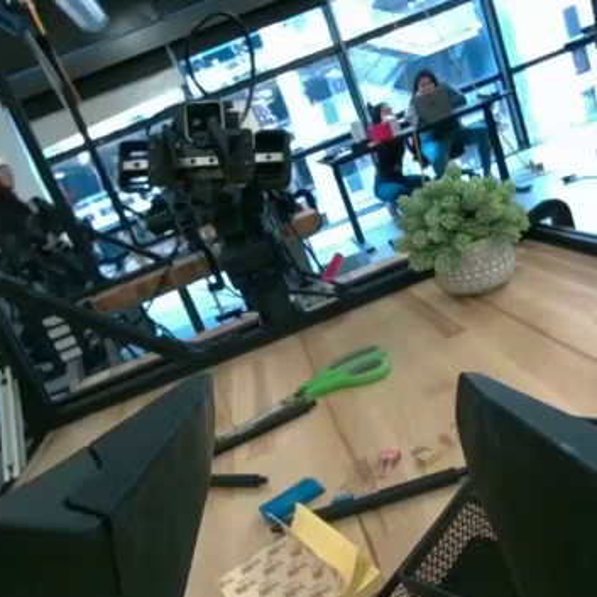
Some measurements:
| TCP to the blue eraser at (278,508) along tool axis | 22.7 centimetres |
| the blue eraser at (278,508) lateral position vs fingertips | 2.4 centimetres left |
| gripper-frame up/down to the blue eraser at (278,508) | 22.6 centimetres down |
